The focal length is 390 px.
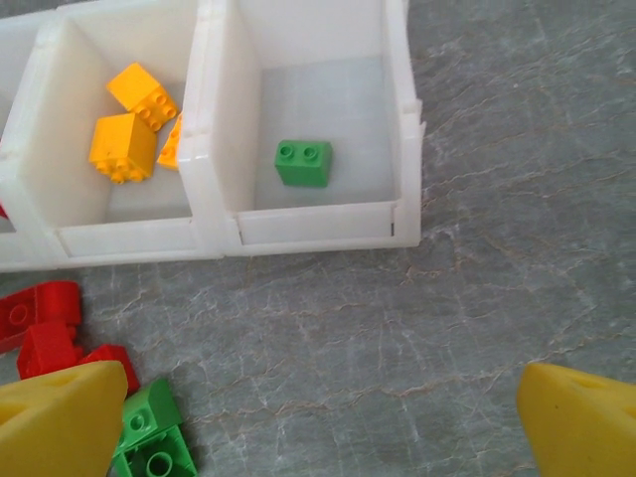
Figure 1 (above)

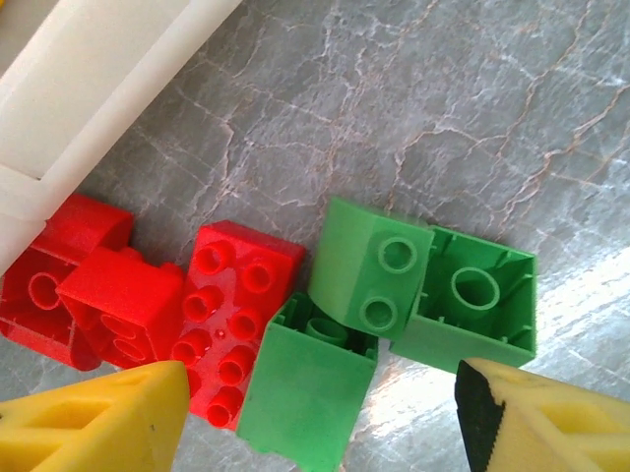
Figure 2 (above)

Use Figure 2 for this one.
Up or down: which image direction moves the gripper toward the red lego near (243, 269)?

up

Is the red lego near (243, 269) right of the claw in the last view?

Nope

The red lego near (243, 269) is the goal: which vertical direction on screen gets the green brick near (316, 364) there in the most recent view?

up

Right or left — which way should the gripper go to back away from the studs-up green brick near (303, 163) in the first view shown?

right

